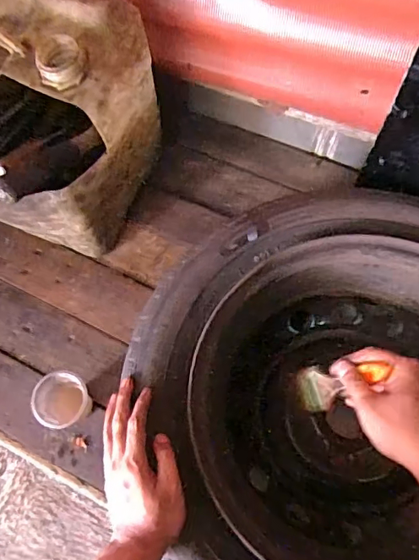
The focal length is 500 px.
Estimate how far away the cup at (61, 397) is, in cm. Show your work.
Edge pixels: (30, 400), (92, 400)
Physical size ≈ 8.5 cm
Size in the image = 92 - 30 = 62 px
Distance from the camera = focal length * physical size / size in the image = 500 * 8.5 / 62 = 68.5 cm
